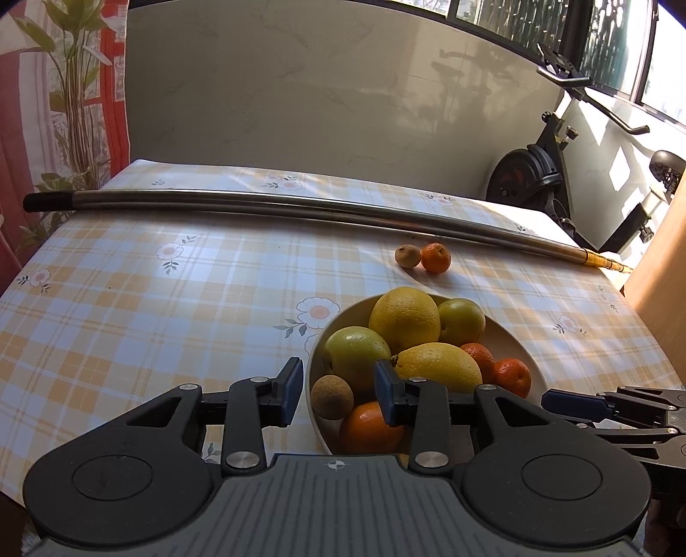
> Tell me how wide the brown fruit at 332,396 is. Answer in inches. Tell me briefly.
The brown fruit at 332,396 is approximately 1.0 inches in width.
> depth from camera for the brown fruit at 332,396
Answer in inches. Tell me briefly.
The camera is separated from the brown fruit at 332,396 by 6.8 inches.
